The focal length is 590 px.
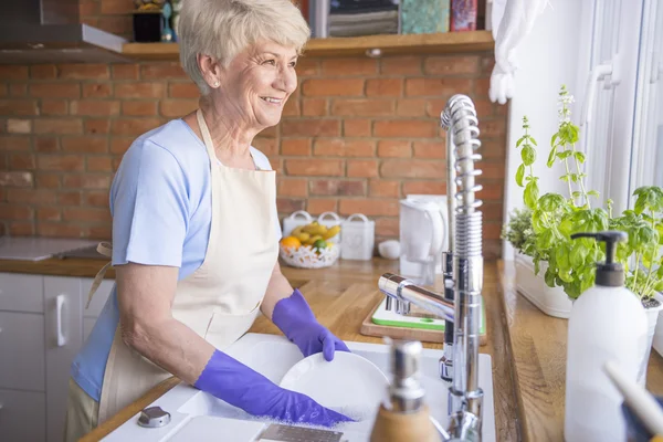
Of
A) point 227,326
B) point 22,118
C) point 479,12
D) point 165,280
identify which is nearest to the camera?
point 165,280

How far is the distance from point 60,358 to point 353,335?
129 centimetres

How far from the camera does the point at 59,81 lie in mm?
2586

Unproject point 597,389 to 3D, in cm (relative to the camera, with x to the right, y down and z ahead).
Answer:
(28, 17, 61)

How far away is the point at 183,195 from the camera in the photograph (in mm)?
1015

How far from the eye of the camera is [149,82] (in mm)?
2504

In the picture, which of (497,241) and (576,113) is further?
(497,241)

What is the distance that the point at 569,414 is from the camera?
65 cm

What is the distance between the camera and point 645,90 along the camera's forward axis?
125 cm

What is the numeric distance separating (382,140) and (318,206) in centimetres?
38

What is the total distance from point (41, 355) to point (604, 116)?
1.99 metres

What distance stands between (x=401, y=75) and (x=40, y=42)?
133 cm

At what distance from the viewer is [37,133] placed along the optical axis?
2.64 metres

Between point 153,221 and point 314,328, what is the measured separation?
405 mm

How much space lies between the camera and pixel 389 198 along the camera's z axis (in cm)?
235

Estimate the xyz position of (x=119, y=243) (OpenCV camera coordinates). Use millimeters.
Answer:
(-344, 37, 954)

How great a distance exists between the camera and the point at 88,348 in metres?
1.15

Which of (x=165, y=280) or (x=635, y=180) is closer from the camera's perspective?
(x=165, y=280)

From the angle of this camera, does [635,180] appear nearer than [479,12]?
Yes

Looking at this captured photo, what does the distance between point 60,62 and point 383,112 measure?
143 centimetres

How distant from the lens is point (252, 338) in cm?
125

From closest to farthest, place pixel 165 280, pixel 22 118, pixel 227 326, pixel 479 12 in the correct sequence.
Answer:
1. pixel 165 280
2. pixel 227 326
3. pixel 479 12
4. pixel 22 118

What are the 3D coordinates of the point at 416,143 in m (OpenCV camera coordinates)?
(0.33, -0.30, 2.29)
